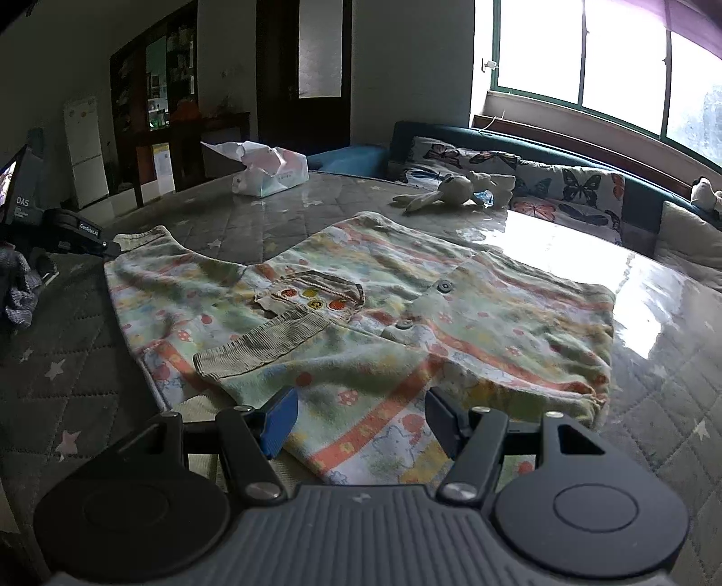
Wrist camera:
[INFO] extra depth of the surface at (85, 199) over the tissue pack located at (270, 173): 248.5 cm
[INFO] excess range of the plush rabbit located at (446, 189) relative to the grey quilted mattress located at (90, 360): 29.0 cm
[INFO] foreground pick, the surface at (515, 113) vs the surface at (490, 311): The surface at (490, 311)
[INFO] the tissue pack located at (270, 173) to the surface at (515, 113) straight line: 212.5 cm
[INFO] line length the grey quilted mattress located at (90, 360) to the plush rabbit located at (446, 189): 51.6 cm
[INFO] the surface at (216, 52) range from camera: 205.8 cm
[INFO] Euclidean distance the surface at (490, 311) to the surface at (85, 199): 478.7 cm
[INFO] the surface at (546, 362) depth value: 22.5 cm
